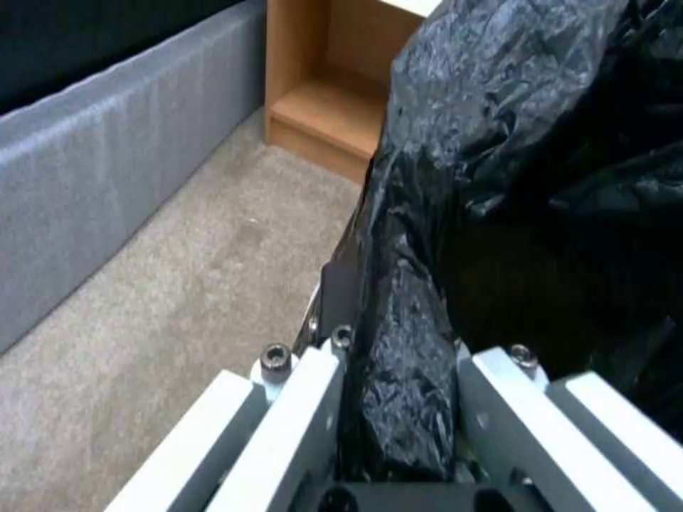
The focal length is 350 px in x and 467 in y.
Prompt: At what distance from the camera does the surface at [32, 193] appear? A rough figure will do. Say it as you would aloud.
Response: three hundred eighty-two millimetres

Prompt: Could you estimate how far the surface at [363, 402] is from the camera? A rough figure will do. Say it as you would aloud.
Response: eighty-six millimetres

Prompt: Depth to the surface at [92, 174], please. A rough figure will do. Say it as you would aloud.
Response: four hundred forty-three millimetres

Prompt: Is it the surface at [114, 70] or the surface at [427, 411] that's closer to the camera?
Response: the surface at [427, 411]

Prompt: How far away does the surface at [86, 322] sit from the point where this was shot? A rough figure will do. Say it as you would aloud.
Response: four hundred fifty-one millimetres

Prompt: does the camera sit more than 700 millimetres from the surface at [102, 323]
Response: no

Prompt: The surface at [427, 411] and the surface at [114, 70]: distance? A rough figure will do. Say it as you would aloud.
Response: five hundred fifty-two millimetres

